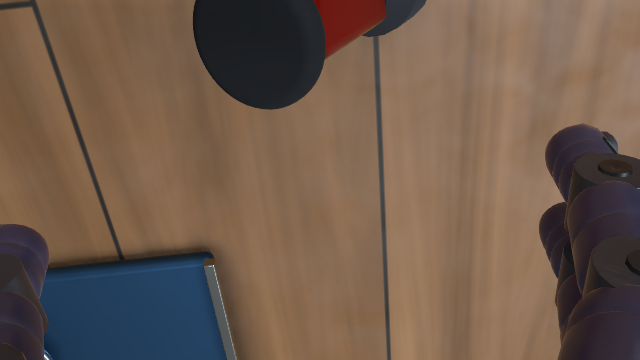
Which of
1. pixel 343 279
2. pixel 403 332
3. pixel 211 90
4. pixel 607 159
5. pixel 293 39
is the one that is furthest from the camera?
pixel 403 332

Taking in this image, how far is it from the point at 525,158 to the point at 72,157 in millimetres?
220

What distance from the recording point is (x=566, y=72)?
0.242 m

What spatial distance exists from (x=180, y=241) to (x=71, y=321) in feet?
0.252

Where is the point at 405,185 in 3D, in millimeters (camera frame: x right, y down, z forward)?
(43, 3, 267)

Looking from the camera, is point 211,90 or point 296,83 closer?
point 296,83

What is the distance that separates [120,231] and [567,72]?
23.1 cm

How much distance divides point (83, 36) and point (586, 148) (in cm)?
20.8

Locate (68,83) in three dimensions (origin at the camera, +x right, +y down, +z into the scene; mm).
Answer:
(-111, -43, 233)

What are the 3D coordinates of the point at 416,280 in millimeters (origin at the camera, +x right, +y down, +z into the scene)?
(54, 57, 297)

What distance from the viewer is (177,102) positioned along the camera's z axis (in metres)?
0.240

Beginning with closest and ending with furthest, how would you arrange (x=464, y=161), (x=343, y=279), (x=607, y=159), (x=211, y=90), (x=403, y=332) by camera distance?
(x=607, y=159) → (x=211, y=90) → (x=464, y=161) → (x=343, y=279) → (x=403, y=332)

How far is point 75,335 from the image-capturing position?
0.956 feet

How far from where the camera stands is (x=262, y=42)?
0.123 metres

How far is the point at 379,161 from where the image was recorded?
0.260 metres

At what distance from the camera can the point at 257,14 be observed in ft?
0.394

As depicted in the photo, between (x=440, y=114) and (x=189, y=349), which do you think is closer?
(x=440, y=114)

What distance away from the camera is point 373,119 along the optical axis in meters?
0.249

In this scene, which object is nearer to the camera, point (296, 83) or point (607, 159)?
point (607, 159)

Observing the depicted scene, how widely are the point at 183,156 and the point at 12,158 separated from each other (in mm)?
80

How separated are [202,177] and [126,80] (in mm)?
57

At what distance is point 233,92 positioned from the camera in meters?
0.135

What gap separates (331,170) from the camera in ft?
0.855
